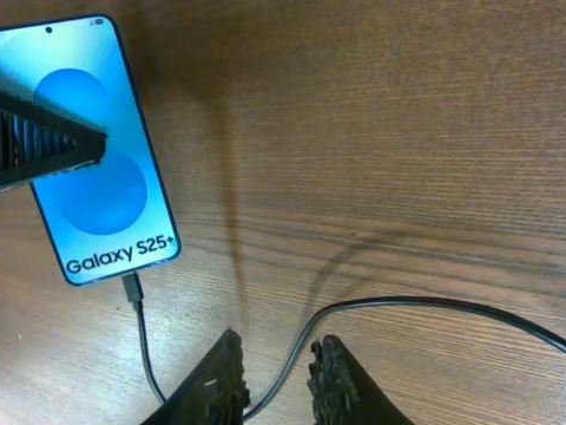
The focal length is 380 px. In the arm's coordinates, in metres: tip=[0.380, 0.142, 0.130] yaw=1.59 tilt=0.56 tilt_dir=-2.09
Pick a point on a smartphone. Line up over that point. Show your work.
Smartphone: at (57, 60)
Where the gripper would land: (400, 241)
Error right in the picture: about -0.183 m
Error up in the picture: about 0.102 m
Picture right, in the arm's axes = (cos(yaw), sin(yaw)) = (cos(1.59), sin(1.59)) = (-0.019, 1.000)
Picture up, in the arm's axes = (-sin(yaw), cos(yaw)) = (-1.000, -0.019)
Move = error right * picture right + error up * picture up = -0.183 * (-0.019, 1.000) + 0.102 * (-1.000, -0.019) = (-0.099, -0.185) m
Target = tip + move = (0.380, 0.142) + (-0.099, -0.185) = (0.281, -0.043) m
Length of the move = sqrt((-0.099)^2 + (-0.185)^2) = 0.210 m
Lined up already (within 0.02 m)? 0.210 >= 0.02, so no
